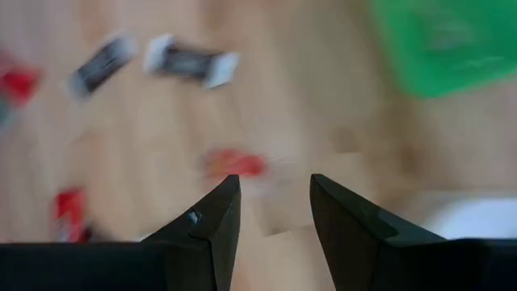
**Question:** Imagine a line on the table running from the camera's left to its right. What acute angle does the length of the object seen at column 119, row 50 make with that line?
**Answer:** 35 deg

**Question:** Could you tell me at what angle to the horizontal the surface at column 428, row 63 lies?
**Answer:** 4 deg

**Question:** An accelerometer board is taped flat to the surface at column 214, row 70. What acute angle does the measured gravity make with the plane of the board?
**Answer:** 86 deg

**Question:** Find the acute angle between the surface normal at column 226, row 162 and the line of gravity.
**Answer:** 5 deg

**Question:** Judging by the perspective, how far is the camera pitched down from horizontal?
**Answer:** 76 deg

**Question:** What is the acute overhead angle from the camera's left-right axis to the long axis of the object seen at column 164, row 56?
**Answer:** 17 deg

